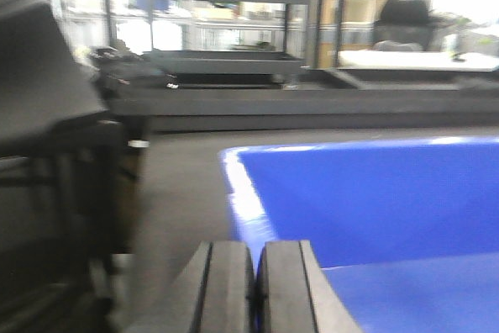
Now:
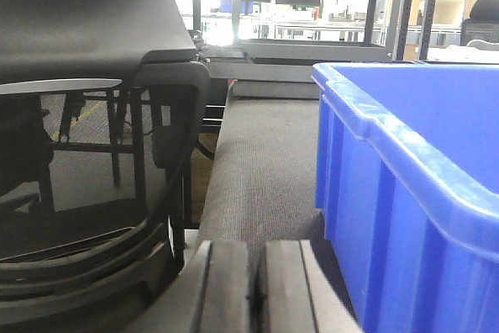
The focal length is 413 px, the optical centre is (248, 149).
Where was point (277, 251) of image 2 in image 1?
on the gripper
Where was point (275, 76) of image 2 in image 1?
[195, 110]
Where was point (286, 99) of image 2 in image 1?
[206, 132]
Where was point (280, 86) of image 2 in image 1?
[200, 119]
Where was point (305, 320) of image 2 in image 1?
on the gripper
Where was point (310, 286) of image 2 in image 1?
on the gripper
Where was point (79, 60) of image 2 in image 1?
out of view
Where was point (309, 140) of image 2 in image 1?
hidden
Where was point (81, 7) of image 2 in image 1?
out of view
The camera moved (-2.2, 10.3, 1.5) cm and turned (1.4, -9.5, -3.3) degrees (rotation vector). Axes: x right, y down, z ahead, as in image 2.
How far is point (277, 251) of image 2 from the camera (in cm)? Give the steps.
In image 1: it moves with the camera, so can't triangulate
Depth ≈ 9.7 cm
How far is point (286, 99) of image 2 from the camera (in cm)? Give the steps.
In image 1: (206, 132)
Lens distortion: small
With the camera's turn undone = (206, 132) rotated by (-1.4, 9.5, 3.3) degrees = (275, 142)
Parallax in y = 142 − 99 = 43 px
Pixels from centre = 142 − 149 = -7 px
Depth = (focal length × move down − pixels from centre × move ahead) ÷ parallax = (413 × 10.3 − (-7) × 1.5) ÷ 43 = (4253.9 − (-10.5)) ÷ 43 = 4264.4 ÷ 43 = 99.2 cm
